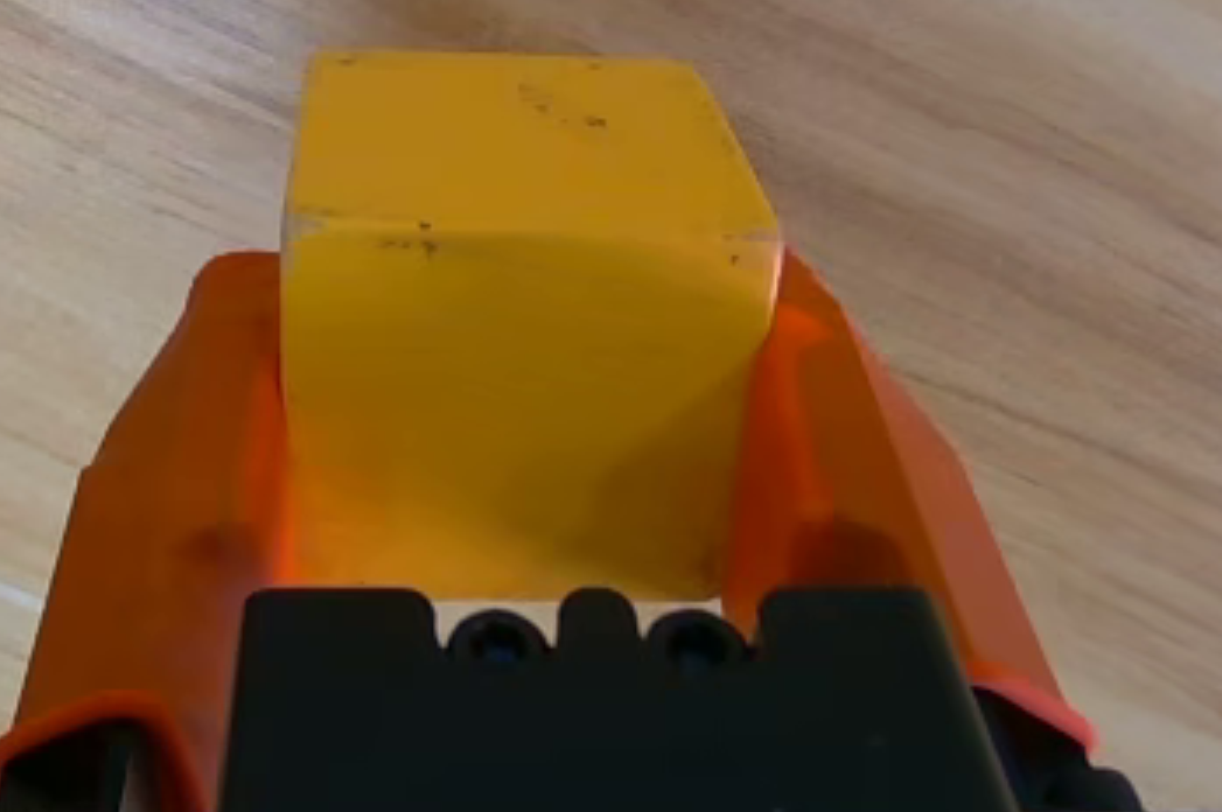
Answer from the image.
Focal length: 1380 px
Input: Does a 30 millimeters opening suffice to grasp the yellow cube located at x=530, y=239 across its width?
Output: no
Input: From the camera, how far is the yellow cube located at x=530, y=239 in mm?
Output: 114
